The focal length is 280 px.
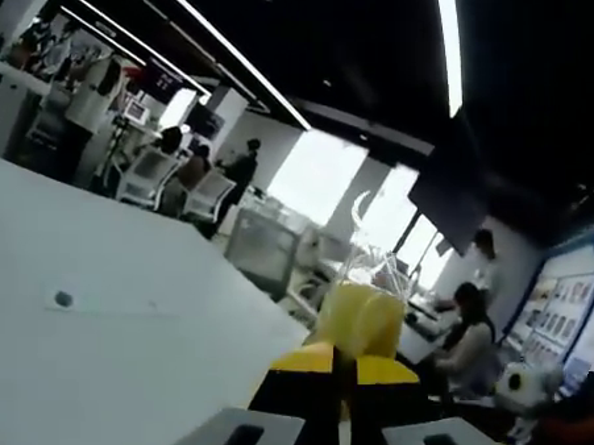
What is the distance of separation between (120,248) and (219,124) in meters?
3.09

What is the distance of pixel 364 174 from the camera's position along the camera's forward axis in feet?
15.50

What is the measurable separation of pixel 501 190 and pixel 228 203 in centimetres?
372.2

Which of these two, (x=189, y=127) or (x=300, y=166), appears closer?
(x=189, y=127)

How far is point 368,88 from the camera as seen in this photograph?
3.22 m

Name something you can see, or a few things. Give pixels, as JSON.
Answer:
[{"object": "yellow silicone block", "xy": [358, 315]}, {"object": "white table", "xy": [70, 387]}]

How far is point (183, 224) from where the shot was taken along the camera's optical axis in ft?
3.82

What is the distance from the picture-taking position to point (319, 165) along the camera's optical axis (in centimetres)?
511.2

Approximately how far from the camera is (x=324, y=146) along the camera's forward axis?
5.16m

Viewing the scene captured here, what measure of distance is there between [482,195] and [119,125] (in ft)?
12.40

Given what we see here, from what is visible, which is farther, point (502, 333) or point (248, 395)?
point (502, 333)

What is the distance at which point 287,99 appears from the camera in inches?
180.09

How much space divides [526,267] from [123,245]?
436.0 centimetres

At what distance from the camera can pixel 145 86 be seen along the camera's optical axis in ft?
8.01

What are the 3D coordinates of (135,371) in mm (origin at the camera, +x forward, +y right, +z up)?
(336, -265, -229)

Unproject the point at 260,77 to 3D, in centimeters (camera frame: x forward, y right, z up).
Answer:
(390.0, -65.4, 223.2)

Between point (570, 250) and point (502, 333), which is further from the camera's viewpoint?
point (502, 333)

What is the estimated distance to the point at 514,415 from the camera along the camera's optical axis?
20.5 cm
